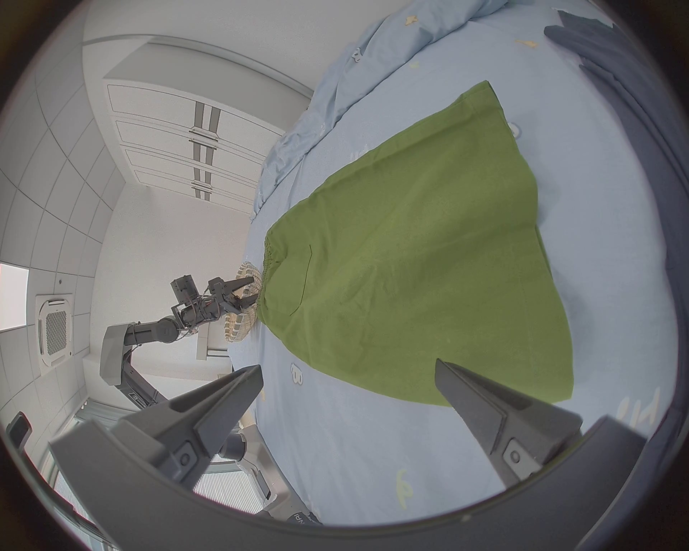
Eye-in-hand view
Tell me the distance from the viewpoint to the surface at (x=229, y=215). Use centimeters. Roughly 236.1 centimeters.
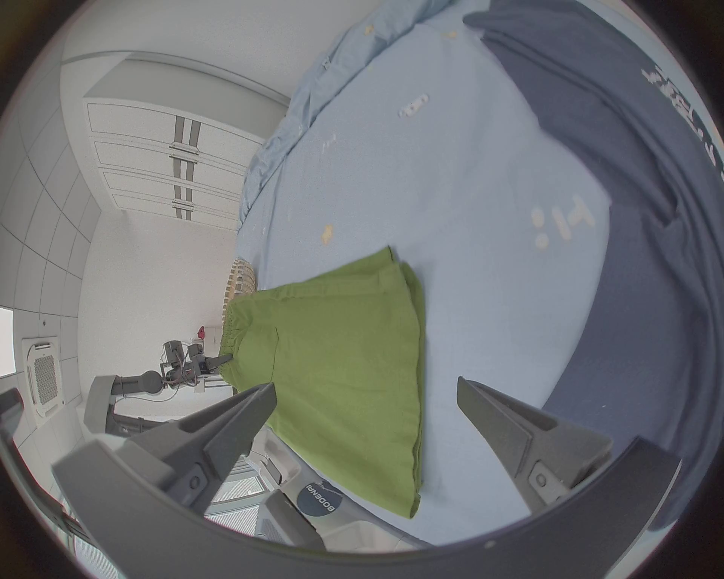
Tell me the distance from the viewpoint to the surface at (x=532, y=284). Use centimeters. Roughly 11.5 centimeters.
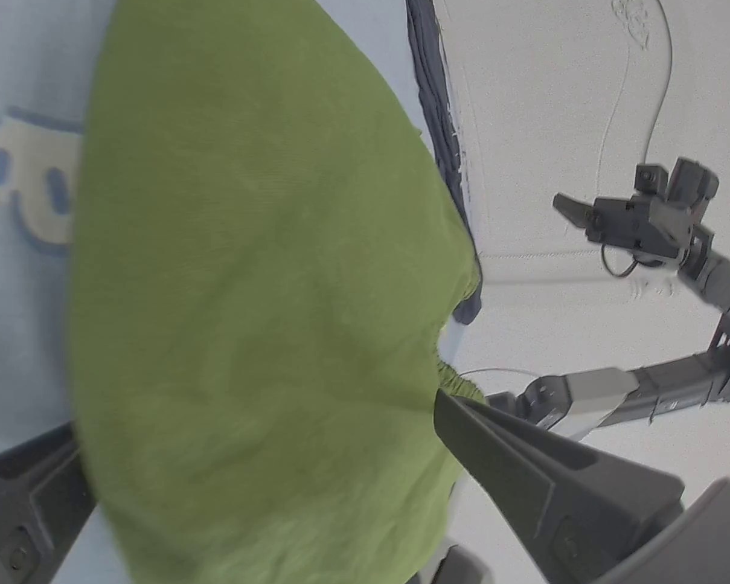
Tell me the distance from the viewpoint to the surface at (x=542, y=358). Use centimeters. Roughly 83.5 centimeters.
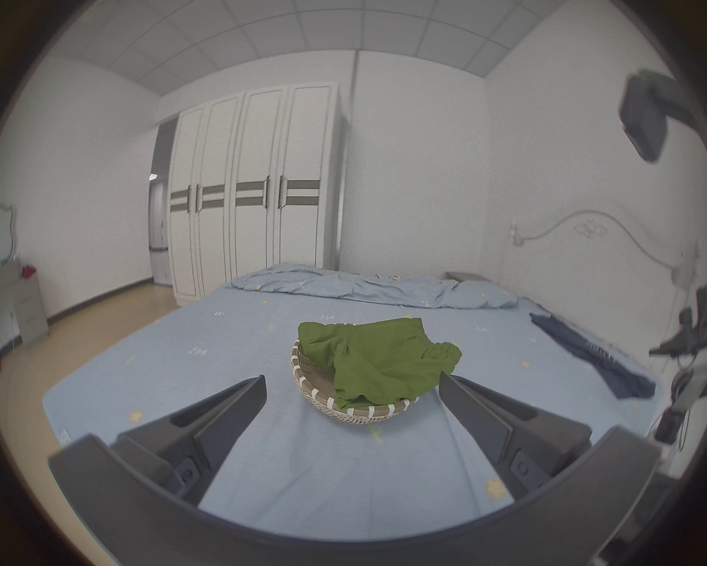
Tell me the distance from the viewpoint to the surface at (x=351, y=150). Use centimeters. Roughly 164.2 centimeters.
